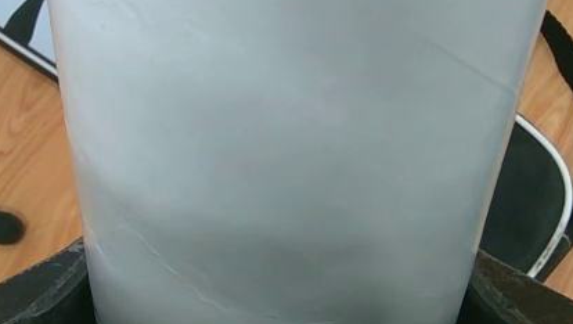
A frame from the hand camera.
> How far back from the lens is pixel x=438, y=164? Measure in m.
Somewhere near 0.069 m.
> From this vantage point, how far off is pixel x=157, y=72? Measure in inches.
Approximately 2.5 in.
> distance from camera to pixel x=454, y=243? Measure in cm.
About 7.9 cm from the camera.
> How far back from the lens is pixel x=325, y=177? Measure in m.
0.067 m from the camera.
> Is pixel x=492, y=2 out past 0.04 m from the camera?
yes
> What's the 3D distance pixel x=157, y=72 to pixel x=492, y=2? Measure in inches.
About 1.4 in apart.
